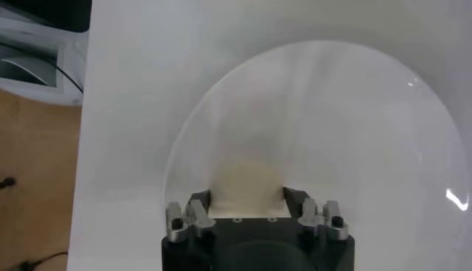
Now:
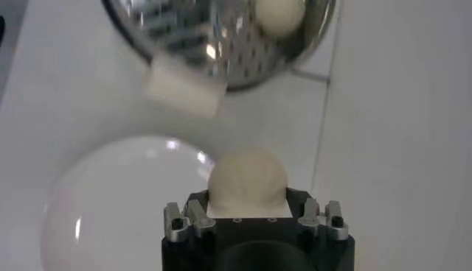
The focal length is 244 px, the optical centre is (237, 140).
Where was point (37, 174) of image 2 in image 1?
[148, 120]
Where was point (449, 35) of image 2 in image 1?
out of view
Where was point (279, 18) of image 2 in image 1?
out of view
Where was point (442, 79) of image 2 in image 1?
out of view
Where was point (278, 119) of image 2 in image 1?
out of view
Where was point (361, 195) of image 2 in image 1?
out of view
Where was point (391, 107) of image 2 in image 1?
out of view
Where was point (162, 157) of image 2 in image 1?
[335, 84]
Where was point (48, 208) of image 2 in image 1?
[169, 172]
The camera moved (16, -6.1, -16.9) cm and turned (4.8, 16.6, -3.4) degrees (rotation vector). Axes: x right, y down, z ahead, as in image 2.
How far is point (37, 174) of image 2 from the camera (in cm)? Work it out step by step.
In image 1: (148, 120)
Lens distortion: small
Without the rotation = (148, 120) rotated by (-4.8, -16.6, 3.4) degrees = (57, 131)
Shift in y = 131 − 174 = -43 px
Pixels from centre = 131 − 140 = -9 px
Depth = (focal length × move down − pixels from centre × move ahead) ÷ shift = (244 × (-6.1) − (-9) × (-16.9)) ÷ (-43) = (-1488.4 − 152.1) ÷ (-43) = -1640.5 ÷ (-43) = 38.2 cm
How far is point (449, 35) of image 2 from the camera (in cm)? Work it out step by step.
In image 1: out of view, so can't triangulate
Estimated depth ≈ 48.7 cm
